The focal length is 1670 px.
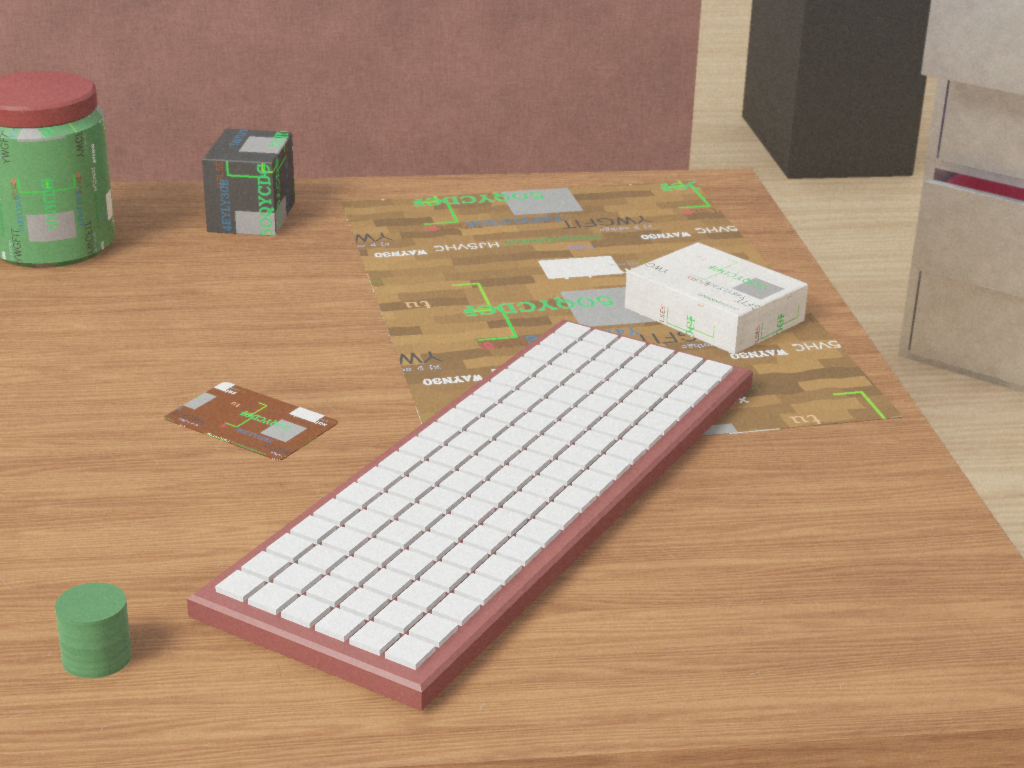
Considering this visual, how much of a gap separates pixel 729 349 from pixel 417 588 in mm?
338

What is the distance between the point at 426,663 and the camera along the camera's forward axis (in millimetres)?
734

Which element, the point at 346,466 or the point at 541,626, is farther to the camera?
the point at 346,466

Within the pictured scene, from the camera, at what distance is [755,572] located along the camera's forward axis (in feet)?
2.72

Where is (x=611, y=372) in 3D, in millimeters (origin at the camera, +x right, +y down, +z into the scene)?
(58, -7, 979)

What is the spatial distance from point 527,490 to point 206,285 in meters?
0.35

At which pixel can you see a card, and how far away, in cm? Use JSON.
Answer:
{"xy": [251, 421], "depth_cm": 95.1}

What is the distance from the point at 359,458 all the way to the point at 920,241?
172.9 centimetres

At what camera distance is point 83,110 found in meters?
1.10

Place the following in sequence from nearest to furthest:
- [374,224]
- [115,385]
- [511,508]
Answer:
1. [511,508]
2. [115,385]
3. [374,224]

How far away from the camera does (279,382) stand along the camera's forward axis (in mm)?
996

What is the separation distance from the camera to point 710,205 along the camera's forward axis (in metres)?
1.26

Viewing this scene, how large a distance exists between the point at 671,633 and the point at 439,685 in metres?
0.12

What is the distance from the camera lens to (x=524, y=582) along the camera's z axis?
791 millimetres

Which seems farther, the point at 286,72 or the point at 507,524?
the point at 286,72

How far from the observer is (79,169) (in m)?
1.11

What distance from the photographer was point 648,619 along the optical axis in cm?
79.1

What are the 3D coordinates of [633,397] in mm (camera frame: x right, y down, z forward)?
(69, 8, 951)

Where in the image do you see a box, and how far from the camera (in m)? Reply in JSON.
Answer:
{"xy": [716, 297], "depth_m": 1.050}
